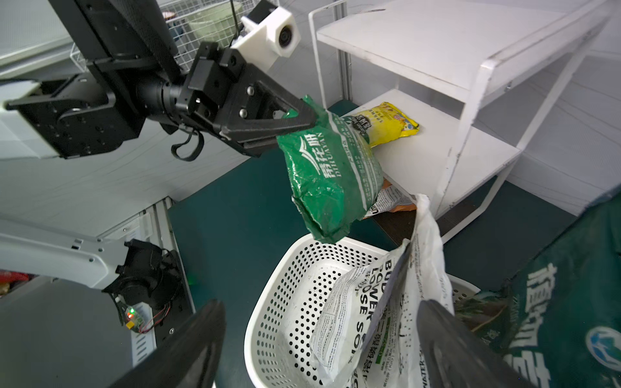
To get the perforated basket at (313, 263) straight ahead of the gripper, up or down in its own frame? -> Down.
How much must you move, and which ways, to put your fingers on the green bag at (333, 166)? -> 1.5 cm to the right; 1.8 cm up; 12.5 cm forward.
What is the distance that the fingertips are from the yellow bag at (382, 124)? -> About 38.5 cm.
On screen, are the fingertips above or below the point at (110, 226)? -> Below.
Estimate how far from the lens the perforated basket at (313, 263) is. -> About 46.8 cm.
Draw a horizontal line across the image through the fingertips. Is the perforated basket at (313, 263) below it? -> No.
